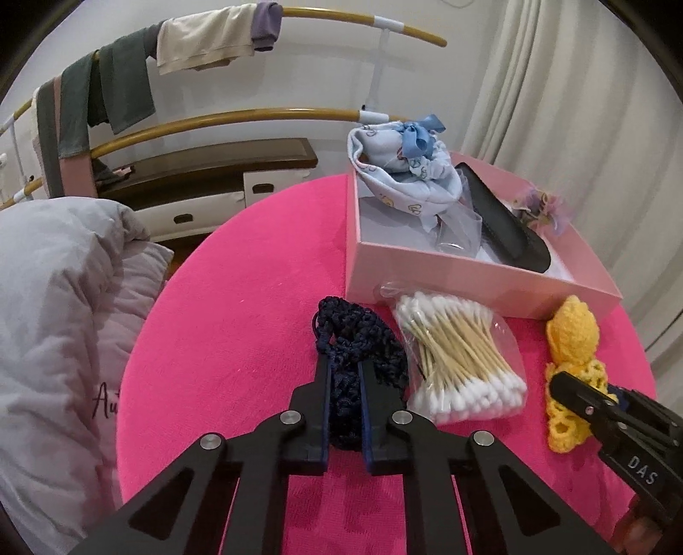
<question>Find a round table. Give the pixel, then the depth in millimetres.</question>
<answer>(x=222, y=308), 127 millimeters</answer>
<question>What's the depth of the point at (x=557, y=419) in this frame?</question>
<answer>107 millimeters.</answer>
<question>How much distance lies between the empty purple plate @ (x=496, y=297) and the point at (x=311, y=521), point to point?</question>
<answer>Not visible.</answer>
